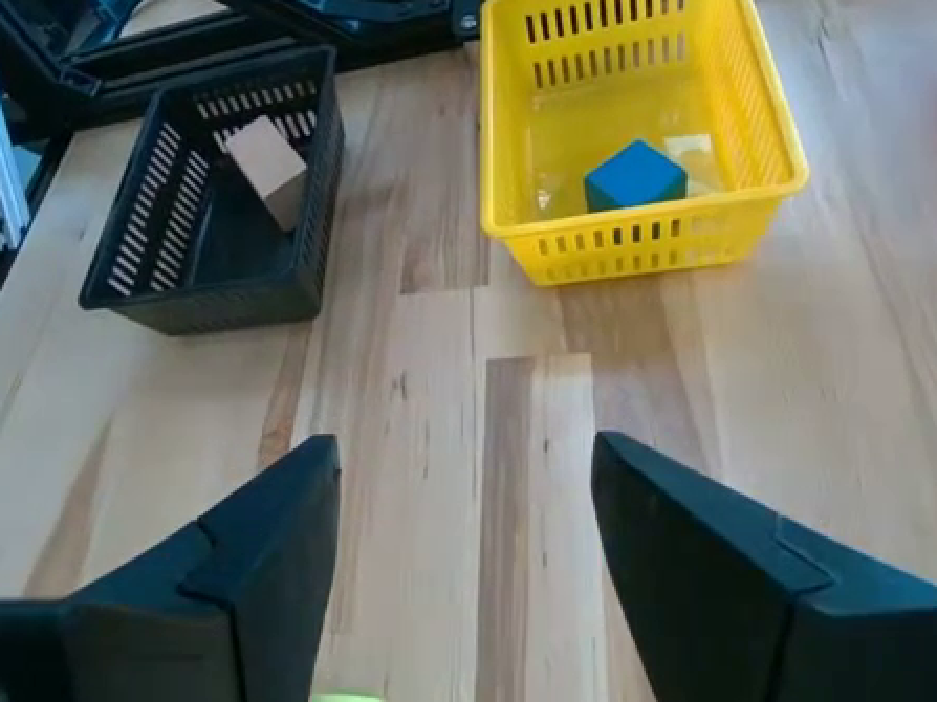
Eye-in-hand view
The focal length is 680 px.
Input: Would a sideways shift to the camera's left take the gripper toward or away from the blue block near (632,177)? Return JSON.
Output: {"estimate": "away from"}
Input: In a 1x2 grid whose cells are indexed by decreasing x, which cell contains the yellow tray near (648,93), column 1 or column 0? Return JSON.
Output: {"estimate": "column 0"}
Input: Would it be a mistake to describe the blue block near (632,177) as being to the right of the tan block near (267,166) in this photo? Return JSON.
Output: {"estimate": "no"}
